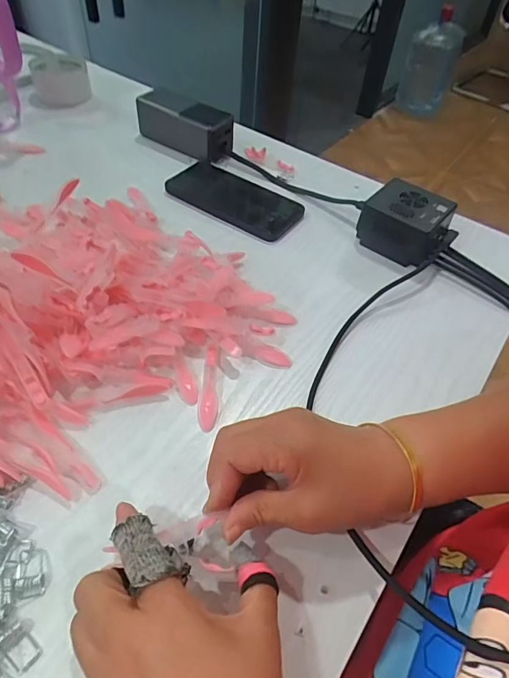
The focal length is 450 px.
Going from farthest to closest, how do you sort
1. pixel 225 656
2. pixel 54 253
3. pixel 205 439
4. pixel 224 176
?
pixel 224 176, pixel 54 253, pixel 205 439, pixel 225 656

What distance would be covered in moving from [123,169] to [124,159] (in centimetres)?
3.0

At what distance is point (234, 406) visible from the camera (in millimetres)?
348

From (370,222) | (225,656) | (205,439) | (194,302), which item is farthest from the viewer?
(370,222)

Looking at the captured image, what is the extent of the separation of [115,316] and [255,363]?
0.395 feet

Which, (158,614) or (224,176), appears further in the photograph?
(224,176)

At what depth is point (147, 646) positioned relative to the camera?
0.662ft

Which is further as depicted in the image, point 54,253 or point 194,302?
point 54,253

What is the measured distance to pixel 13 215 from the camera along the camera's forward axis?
0.484m

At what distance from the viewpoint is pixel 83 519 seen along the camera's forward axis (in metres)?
0.289

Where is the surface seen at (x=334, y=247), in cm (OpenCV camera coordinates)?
(8.8, -10.1, 49.3)

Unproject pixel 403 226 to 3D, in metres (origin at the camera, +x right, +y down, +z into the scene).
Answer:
(0.151, -0.114, 0.454)

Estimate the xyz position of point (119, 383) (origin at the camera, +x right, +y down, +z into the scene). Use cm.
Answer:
(-10.4, 3.5, 34.6)

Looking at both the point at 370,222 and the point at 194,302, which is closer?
the point at 194,302

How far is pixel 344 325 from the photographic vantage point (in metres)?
0.416

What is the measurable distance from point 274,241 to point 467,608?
0.362m

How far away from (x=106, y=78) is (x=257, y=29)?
0.432m

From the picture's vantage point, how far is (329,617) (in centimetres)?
26.1

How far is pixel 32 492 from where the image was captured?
297 millimetres

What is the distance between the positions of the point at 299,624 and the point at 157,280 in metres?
0.278

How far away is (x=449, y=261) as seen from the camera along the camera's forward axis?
0.477 meters

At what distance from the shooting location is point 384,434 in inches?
10.83

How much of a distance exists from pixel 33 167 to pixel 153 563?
52.1 centimetres
